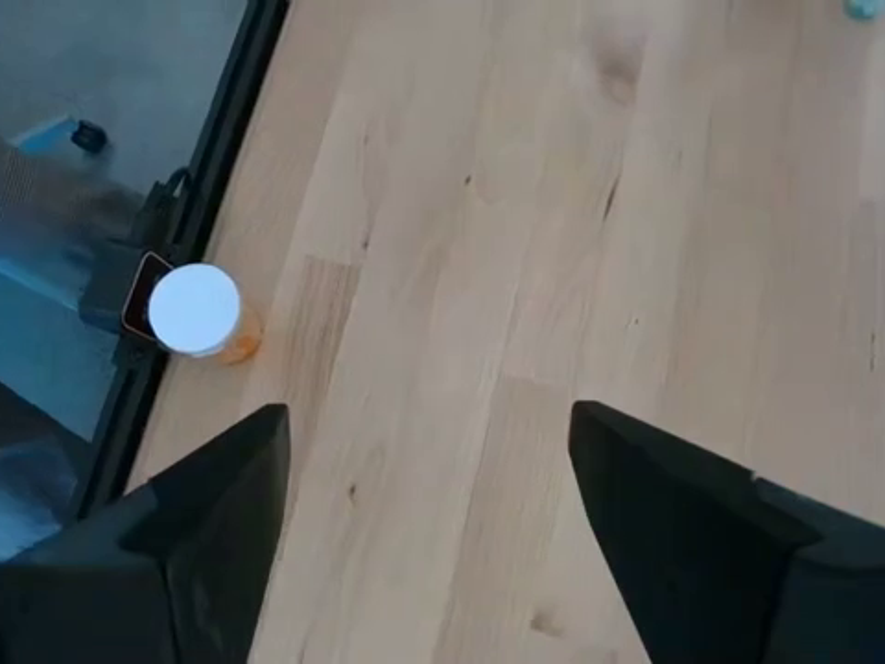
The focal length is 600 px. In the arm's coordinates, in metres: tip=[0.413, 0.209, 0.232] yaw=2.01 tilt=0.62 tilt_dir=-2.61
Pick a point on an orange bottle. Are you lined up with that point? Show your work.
Orange bottle: at (200, 314)
Spot straight below the gripper: (428, 462)
Error right in the picture ~ -0.113 m
Error up in the picture ~ 0.068 m
Picture right, in the arm's axes = (cos(yaw), sin(yaw)) = (cos(2.01), sin(2.01)) = (-0.425, 0.905)
Picture up, in the arm's axes = (-sin(yaw), cos(yaw)) = (-0.905, -0.425)
Move = error right * picture right + error up * picture up = -0.113 * (-0.425, 0.905) + 0.068 * (-0.905, -0.425) = (-0.014, -0.131) m
Target = tip + move = (0.413, 0.209) + (-0.014, -0.131) = (0.399, 0.078) m
Length of the move = sqrt((-0.014)**2 + (-0.131)**2) = 0.132 m
Lined up (within 0.02 m)? 0.132 >= 0.02, so no
